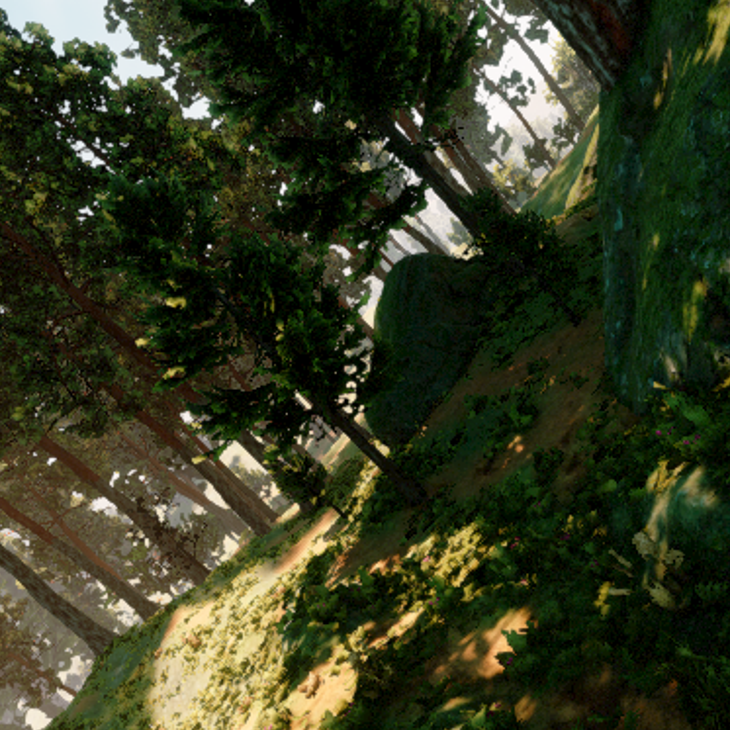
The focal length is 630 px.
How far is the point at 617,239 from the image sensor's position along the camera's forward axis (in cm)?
1066

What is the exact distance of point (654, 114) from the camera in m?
10.4

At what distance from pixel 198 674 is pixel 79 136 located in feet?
66.0

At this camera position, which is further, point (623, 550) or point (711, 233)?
point (711, 233)

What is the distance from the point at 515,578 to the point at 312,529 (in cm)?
1849

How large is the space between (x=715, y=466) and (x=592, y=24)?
9295 mm

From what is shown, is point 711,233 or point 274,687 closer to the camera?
point 711,233

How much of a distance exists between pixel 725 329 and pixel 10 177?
26440 millimetres

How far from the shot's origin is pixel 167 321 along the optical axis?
41.1ft

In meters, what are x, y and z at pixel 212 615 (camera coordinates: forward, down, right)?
(22.70, 9.27, -5.49)

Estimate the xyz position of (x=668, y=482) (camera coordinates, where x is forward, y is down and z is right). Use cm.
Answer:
(569, 114, 292)

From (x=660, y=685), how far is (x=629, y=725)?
41 centimetres

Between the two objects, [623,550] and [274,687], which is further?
[274,687]

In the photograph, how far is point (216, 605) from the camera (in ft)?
75.6

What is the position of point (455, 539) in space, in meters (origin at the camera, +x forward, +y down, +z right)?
(10.65, 3.10, 1.61)

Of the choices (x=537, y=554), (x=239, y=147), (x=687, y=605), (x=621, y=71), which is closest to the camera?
(x=687, y=605)

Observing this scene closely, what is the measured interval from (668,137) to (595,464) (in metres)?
4.78

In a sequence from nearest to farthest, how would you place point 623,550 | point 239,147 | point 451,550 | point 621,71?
1. point 623,550
2. point 451,550
3. point 621,71
4. point 239,147

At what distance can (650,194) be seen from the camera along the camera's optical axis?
9.19m

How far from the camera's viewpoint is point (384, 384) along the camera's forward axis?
50.2ft

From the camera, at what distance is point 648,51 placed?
420 inches

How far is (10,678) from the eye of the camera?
61804mm

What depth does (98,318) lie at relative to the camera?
28419 millimetres
